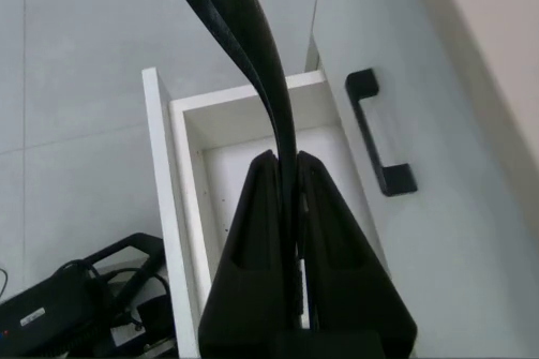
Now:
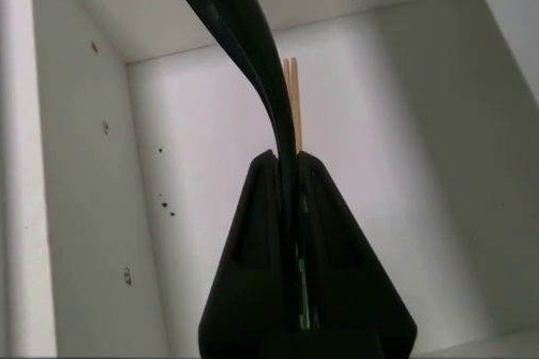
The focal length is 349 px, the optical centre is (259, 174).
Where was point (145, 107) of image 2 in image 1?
[214, 175]
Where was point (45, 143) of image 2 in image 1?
[197, 208]
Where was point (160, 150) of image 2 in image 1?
[223, 200]
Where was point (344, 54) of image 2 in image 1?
[322, 148]
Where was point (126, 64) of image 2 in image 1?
[203, 151]
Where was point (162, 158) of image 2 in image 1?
[224, 204]
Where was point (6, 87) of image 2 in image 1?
[183, 186]
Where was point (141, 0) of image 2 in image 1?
[219, 128]
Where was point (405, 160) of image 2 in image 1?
[352, 207]
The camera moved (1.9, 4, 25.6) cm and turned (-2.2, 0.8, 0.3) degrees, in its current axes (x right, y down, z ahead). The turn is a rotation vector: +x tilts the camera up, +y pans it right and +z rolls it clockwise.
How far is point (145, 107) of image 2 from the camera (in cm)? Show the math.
Match in image 1: (214, 175)
Lens distortion: small
Corrected for the turn = (214, 175) rotated by (2.2, -0.8, -0.3) degrees = (209, 162)
Disparity in x = 209 − 145 = 64 px
Pixels from centre = 209 − 259 = -50 px
Depth = (focal length × move right − pixels from centre × move ahead) ÷ disparity = (349 × 1.9 − (-50) × 25.6) ÷ 64 = (663.1 − (-1280)) ÷ 64 = 1943.1 ÷ 64 = 30.4 cm
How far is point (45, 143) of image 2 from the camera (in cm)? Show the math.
Match in image 1: (197, 208)
Lens distortion: small
Corrected for the turn = (197, 208) rotated by (2.2, -0.8, -0.3) degrees = (192, 195)
Disparity in x = 192 − 45 = 147 px
Pixels from centre = 192 − 259 = -67 px
Depth = (focal length × move right − pixels from centre × move ahead) ÷ disparity = (349 × 1.9 − (-67) × 25.6) ÷ 147 = (663.1 − (-1715.2)) ÷ 147 = 2378.3 ÷ 147 = 16.2 cm
